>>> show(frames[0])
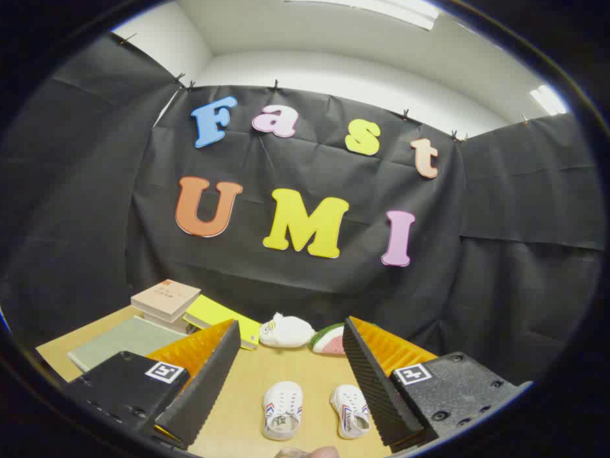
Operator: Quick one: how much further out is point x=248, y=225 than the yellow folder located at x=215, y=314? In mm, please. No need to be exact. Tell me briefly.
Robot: 340 mm more distance.
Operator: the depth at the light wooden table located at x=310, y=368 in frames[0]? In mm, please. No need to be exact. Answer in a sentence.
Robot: That's 510 mm.
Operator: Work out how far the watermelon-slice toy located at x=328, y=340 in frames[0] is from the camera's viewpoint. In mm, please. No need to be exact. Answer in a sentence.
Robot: Its depth is about 629 mm.
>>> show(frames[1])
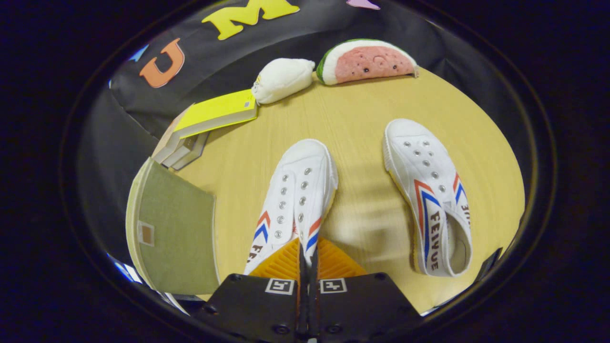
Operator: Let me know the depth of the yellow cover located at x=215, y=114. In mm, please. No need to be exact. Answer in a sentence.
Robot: The camera is 348 mm from the yellow cover located at x=215, y=114.
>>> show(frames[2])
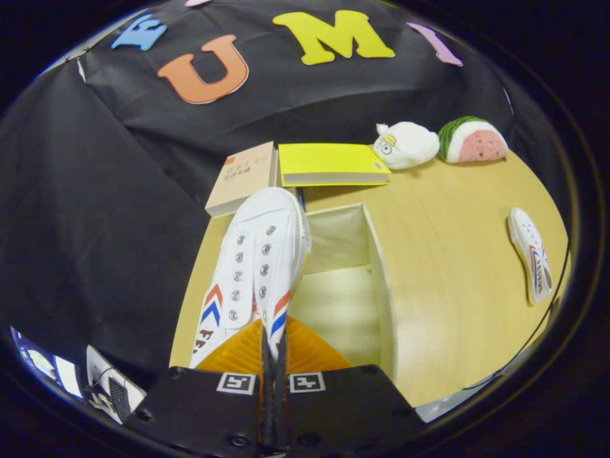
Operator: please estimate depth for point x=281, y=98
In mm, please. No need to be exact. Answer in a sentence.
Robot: Point x=281, y=98 sits about 559 mm away.
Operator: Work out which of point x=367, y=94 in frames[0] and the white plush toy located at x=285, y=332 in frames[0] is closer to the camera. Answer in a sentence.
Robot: The white plush toy located at x=285, y=332 in frames[0] sits closer.
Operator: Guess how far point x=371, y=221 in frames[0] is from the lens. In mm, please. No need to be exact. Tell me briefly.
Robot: Depth: 996 mm.
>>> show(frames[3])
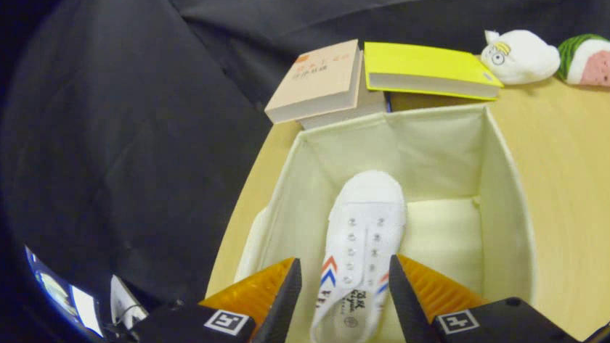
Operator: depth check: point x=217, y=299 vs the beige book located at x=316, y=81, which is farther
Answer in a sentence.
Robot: It would be the beige book located at x=316, y=81.
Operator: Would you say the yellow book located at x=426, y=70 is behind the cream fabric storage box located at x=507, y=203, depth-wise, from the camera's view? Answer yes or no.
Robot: Yes.
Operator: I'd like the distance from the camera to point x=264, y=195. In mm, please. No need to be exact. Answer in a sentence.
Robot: I'd estimate 466 mm.
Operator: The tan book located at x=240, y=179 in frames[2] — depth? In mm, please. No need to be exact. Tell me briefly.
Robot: Estimated at 469 mm.
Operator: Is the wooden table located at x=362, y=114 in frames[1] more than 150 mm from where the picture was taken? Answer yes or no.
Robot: Yes.
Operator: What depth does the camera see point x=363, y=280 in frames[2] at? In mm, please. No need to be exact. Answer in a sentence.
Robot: I'd say 343 mm.
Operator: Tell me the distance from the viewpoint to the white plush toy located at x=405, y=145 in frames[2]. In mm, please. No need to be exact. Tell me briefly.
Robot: Maybe 438 mm.
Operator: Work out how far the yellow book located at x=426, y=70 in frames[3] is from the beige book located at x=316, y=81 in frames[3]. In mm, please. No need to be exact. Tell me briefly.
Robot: About 201 mm, straight-line.
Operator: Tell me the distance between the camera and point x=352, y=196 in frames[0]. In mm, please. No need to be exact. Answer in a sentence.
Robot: The camera is 998 mm from point x=352, y=196 in frames[0].
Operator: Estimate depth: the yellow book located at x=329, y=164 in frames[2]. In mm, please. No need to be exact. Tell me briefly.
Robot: Roughly 458 mm.
